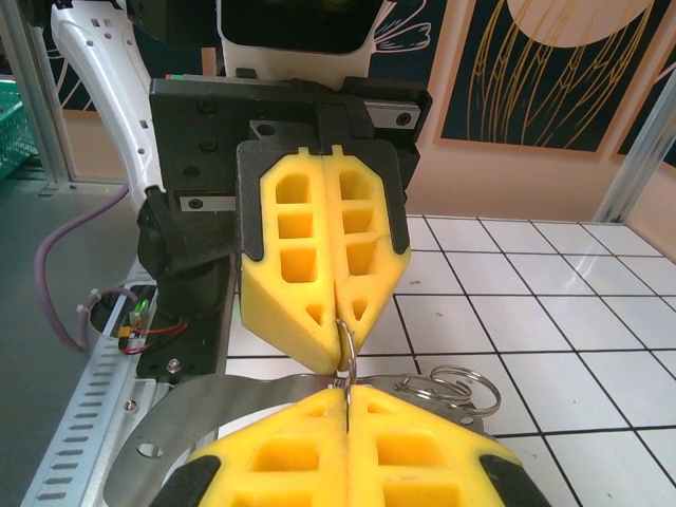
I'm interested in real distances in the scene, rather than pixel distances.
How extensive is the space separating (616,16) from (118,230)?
80.7 cm

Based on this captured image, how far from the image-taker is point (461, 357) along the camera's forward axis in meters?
0.460

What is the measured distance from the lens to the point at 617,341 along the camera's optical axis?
508mm

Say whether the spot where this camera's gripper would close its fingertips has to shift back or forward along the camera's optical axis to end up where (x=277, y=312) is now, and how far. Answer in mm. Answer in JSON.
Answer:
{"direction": "forward", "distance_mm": 22}

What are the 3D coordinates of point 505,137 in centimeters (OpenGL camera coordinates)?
(29.5, 21.1, -73.0)

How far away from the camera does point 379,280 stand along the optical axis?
0.123 meters

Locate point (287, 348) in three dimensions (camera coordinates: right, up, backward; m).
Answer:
(-0.015, -0.027, -0.123)

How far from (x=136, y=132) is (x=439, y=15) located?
1.551 feet

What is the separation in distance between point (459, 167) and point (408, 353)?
1.383ft

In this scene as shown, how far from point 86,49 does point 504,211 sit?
713 mm

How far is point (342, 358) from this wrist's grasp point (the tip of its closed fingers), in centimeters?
2.3

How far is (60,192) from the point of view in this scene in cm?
63.8

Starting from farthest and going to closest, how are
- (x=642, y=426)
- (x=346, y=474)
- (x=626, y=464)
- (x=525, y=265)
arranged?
(x=525, y=265)
(x=642, y=426)
(x=626, y=464)
(x=346, y=474)

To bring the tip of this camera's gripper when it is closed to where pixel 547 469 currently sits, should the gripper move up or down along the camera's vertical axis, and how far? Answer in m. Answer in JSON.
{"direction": "down", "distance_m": 0.151}

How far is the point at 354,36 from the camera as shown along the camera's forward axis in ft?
0.432

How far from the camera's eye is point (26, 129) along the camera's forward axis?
0.676 metres

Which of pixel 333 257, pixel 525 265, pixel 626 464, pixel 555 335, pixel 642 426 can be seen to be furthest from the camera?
pixel 525 265

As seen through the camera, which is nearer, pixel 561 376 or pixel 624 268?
pixel 561 376

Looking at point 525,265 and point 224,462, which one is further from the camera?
point 525,265

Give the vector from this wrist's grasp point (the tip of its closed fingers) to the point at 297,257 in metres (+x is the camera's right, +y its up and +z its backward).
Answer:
(-0.014, 0.035, -0.027)

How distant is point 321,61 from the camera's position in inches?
5.75

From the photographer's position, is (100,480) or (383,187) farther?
(100,480)

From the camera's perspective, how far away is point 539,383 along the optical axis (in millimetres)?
440

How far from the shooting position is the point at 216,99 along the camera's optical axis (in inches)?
5.23

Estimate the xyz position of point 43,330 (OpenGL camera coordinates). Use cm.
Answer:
(-30.2, -7.4, -42.5)

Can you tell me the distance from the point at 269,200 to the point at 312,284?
0.028 metres

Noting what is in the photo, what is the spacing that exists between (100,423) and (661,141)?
3.085 feet
